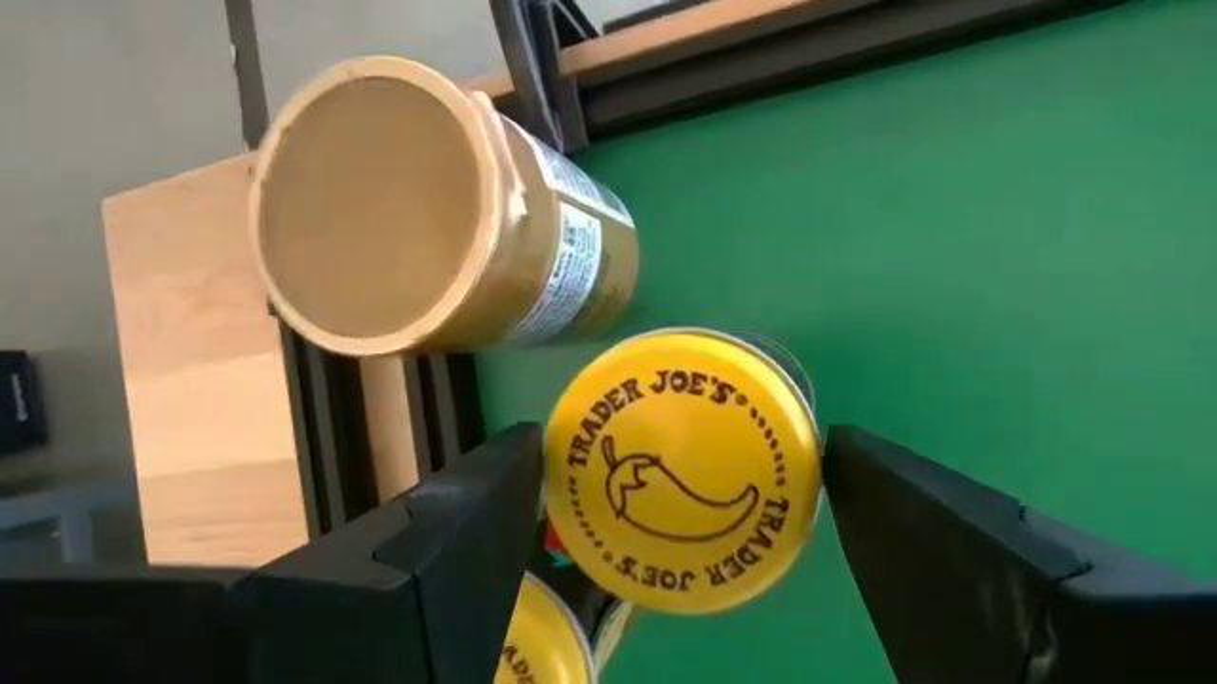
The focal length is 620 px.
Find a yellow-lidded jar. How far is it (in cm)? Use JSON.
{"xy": [685, 498], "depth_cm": 9.9}
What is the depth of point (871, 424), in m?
0.198
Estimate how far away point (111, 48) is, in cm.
142.6
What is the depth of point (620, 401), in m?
0.100
